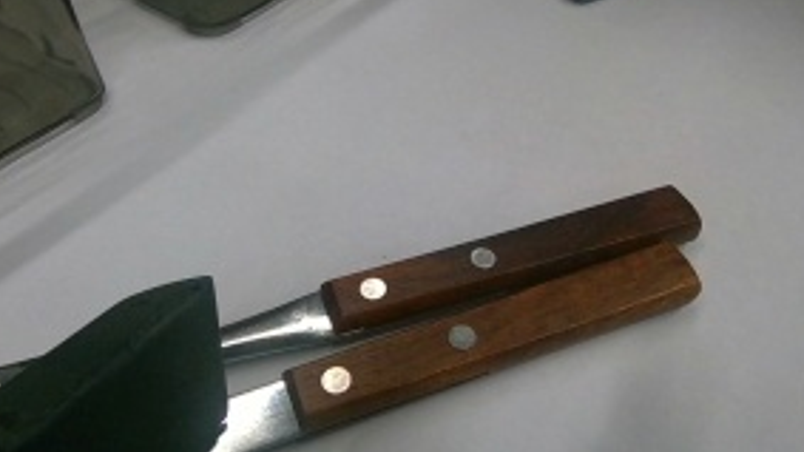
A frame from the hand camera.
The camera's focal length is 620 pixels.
1. Assuming x increases rightward, does the blade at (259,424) have a larger x-coordinate than the image's centre pixel?
A: yes B: no
B
2. When adding a border on one side to centre the blade, which side is left without a border, left or right?
A: right B: left
A
3. Suppose the picture is drawn on a screen starting at its bottom row. Which shows up first, the wooden handle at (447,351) or the blade?
A: the wooden handle B: the blade
B
